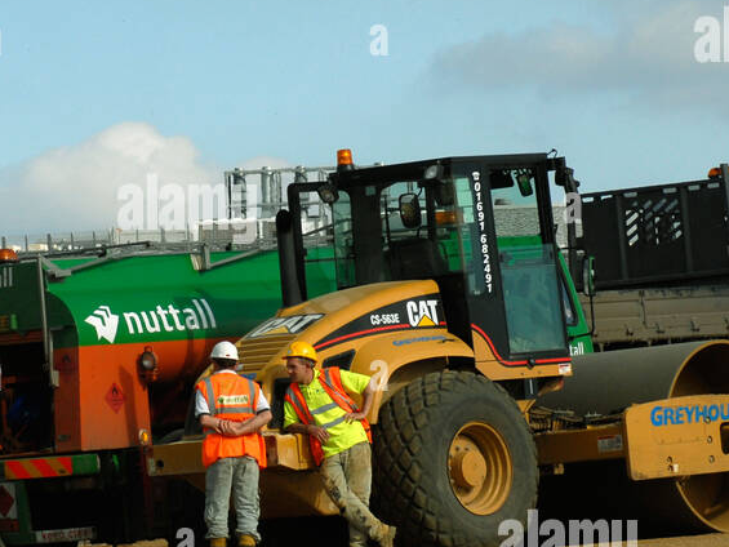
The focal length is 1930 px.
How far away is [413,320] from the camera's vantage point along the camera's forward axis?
15.1 meters

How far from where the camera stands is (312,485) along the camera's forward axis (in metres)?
14.3

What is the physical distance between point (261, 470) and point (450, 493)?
4.85 ft

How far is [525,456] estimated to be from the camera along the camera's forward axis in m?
15.2

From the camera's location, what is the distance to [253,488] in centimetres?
1418

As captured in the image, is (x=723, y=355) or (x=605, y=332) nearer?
(x=723, y=355)

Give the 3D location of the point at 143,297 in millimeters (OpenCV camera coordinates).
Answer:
(-1773, 193, 15458)

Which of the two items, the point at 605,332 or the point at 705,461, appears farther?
the point at 605,332

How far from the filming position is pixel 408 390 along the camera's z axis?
48.2ft

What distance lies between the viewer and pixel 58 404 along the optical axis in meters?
15.0

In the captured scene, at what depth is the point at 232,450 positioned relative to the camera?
13951 millimetres

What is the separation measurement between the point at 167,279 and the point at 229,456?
2302 mm

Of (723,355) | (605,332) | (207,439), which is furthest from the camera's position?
(605,332)

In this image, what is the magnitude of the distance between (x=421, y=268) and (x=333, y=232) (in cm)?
98

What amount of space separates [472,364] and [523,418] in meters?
0.58

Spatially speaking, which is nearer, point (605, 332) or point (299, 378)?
point (299, 378)

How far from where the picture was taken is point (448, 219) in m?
15.5

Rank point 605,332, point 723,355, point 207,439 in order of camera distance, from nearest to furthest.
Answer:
1. point 207,439
2. point 723,355
3. point 605,332

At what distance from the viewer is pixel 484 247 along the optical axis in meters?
15.6

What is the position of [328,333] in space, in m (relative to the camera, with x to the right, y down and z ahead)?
(-0.27, 0.45, 14.51)

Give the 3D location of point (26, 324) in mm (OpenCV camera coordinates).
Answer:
(-2707, 410, 15317)

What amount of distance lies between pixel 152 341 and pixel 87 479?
1.25m

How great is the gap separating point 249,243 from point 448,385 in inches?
120
